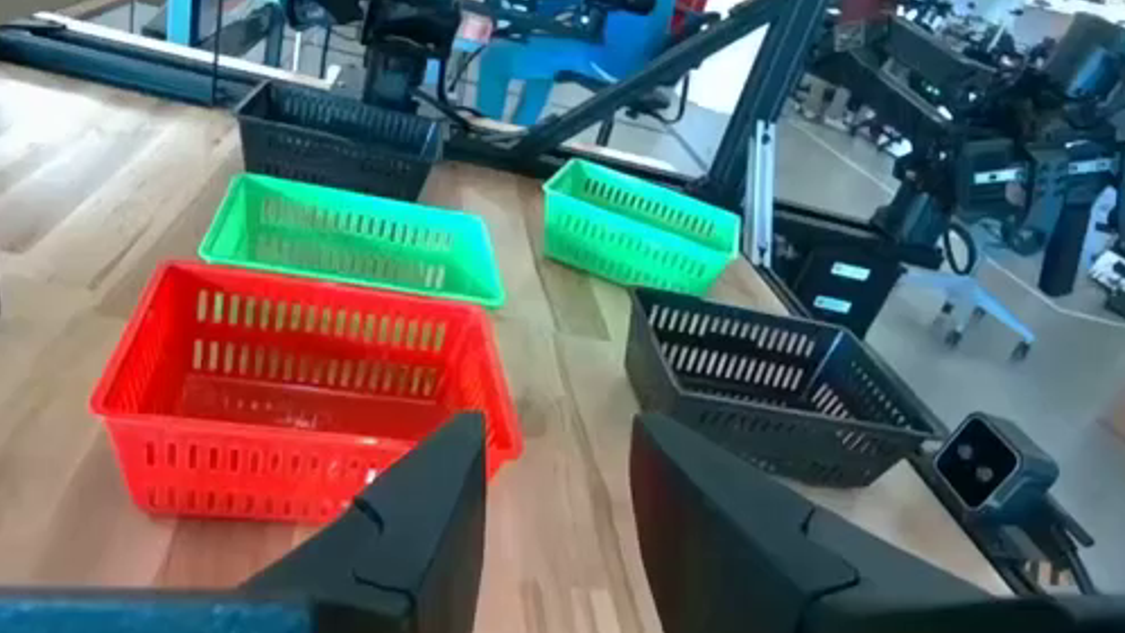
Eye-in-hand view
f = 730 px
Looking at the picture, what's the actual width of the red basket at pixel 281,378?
15.4 cm
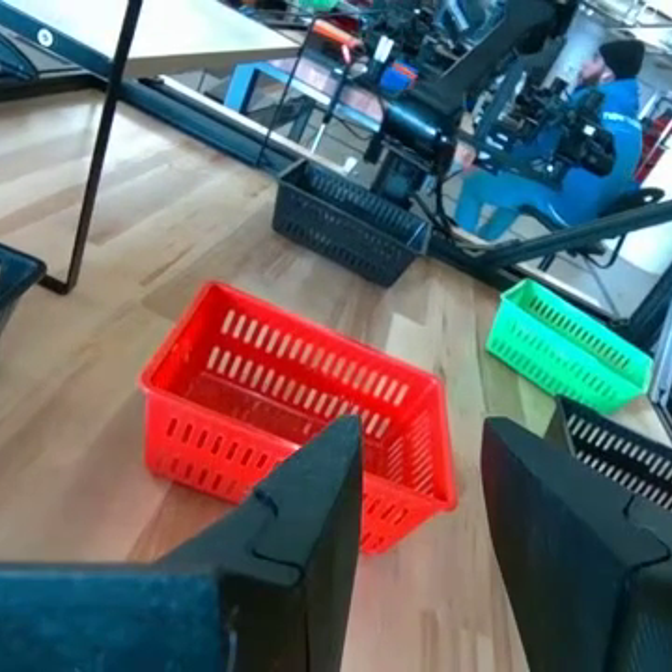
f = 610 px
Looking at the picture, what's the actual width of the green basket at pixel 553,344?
14.5 cm
